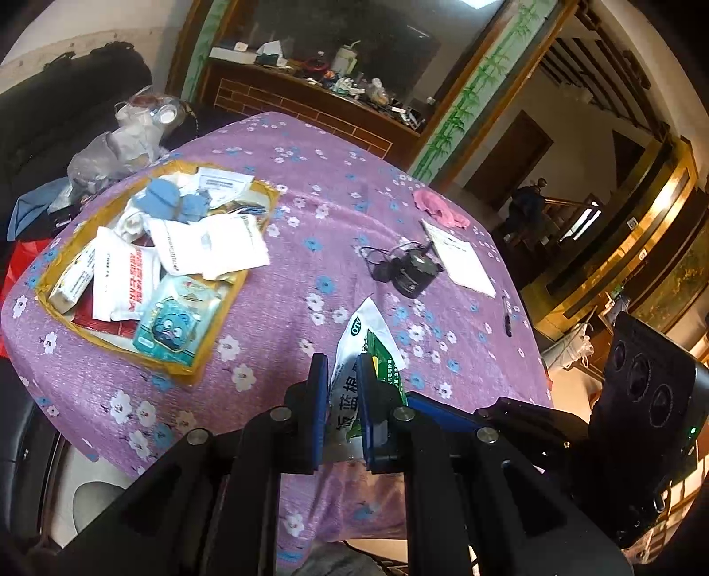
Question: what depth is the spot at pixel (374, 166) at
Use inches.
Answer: 27.9 in

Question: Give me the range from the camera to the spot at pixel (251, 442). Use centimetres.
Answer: 6.3 cm

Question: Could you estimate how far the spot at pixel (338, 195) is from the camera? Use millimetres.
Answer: 508 mm

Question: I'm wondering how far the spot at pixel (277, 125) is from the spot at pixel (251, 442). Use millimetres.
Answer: 759 mm

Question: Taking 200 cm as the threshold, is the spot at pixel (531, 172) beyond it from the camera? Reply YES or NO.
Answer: YES

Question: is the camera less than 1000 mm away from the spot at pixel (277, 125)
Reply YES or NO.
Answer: YES

